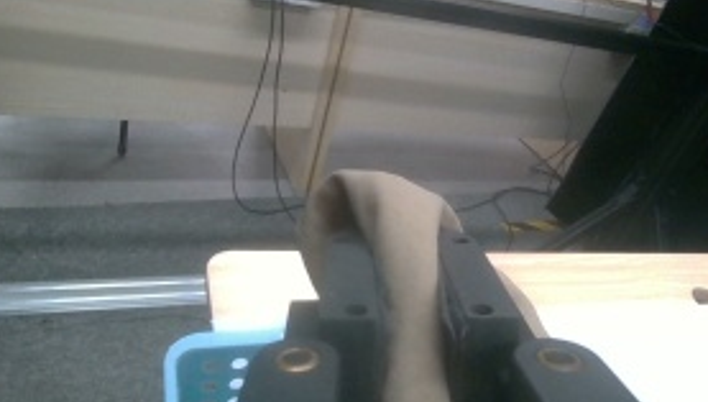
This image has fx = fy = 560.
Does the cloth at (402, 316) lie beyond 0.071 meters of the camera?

yep

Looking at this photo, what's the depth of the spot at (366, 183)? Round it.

approx. 11 centimeters

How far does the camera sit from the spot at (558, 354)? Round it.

approx. 7 centimeters

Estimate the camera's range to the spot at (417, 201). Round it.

approx. 11 centimeters

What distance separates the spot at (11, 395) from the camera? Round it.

approx. 98 centimeters

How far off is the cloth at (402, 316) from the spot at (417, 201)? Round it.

approx. 3 centimeters

